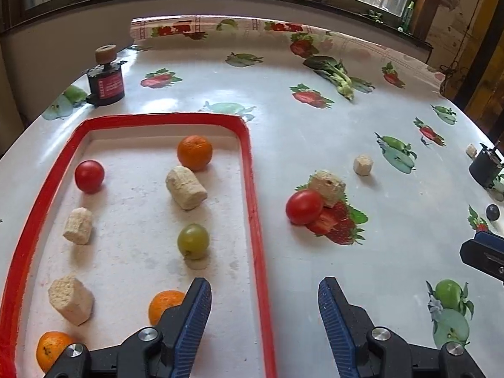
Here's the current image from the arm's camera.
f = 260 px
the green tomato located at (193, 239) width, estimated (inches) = 1
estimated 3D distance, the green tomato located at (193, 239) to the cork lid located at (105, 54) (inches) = 12
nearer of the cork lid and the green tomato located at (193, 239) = green tomato
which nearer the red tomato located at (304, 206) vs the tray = tray
